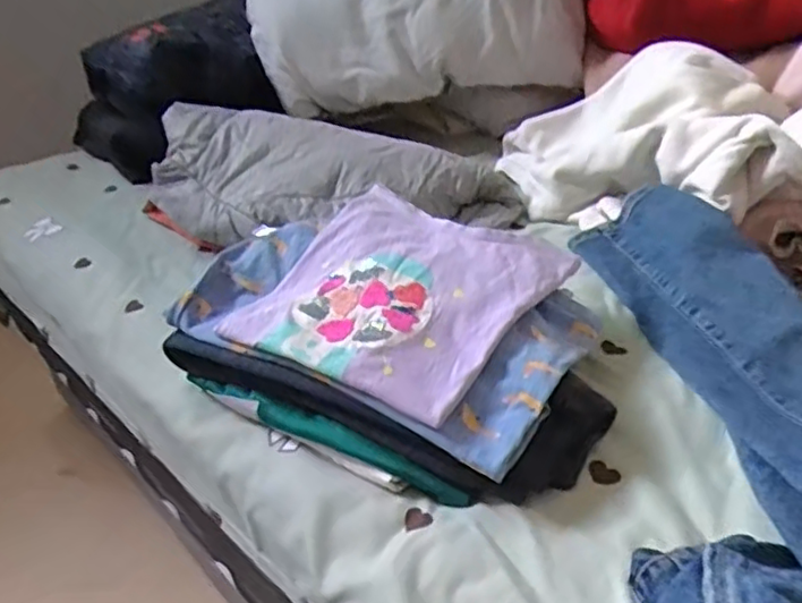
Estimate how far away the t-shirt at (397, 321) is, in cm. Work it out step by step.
Endpoints: (219, 333), (578, 262)
Physical size ≈ 32.9 cm
Apparent size = √((578 - 219)² + (333 - 262)²) = 366 px
Focal length ≈ 720 px
Depth = focal length · physical size / apparent size = 720 · 32.9 / 366 = 64.7 cm
